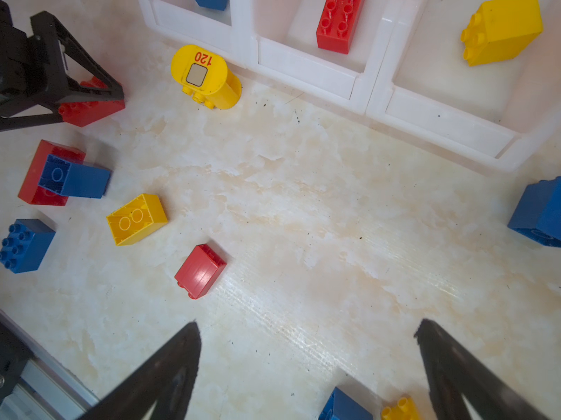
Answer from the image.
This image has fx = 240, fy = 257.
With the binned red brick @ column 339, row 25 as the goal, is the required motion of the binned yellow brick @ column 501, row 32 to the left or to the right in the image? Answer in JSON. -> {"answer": "left"}
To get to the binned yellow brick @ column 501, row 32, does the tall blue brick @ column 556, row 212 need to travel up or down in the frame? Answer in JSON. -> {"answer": "up"}
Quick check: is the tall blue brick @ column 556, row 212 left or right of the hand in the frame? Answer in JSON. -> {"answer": "right"}
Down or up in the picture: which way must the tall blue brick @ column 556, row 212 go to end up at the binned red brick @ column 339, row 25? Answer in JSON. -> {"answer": "up"}
